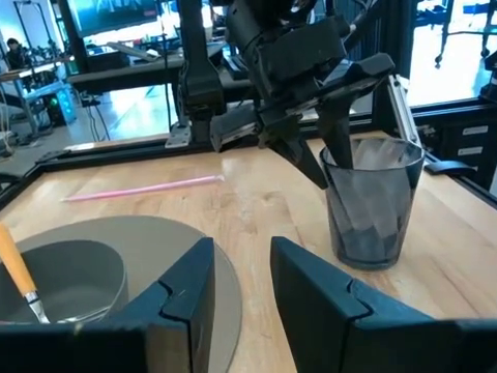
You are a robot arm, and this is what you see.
How far forward until the jaws are level with the orange-handled fork at (10, 258)? Round it.
0.19 m

Lateral shift needed to align the end effector with the orange-handled fork at (10, 258)? Round it.
0.21 m left

Looking through the gripper camera, what's the vertical distance between the gripper's aim line and the orange-handled fork at (10, 258)? Round it.
0.12 m down

